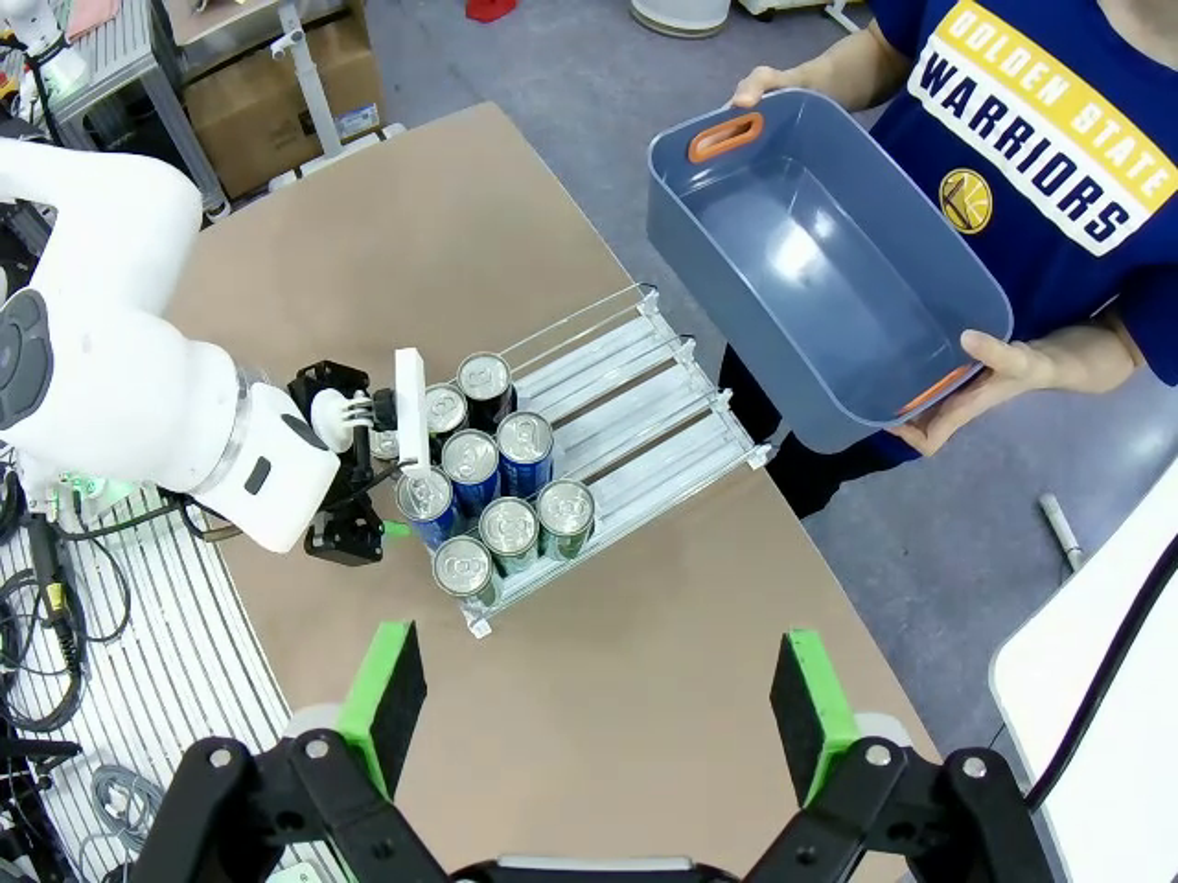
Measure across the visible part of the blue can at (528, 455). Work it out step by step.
Physical size ≈ 4.4 cm
Edges: (501, 455), (551, 455)
Size in pixels = 551 - 501 = 50 px
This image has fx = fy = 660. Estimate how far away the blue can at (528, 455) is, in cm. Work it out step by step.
Depth = focal length · physical size / size in pixels = 660 · 4.4 / 50 = 58.1 cm
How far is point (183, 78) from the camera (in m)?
1.535
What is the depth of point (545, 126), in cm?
199.3
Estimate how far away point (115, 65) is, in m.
1.134
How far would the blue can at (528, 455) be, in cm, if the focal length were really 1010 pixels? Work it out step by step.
Depth = focal length · physical size / size in pixels = 1010 · 4.4 / 50 = 88.9 cm
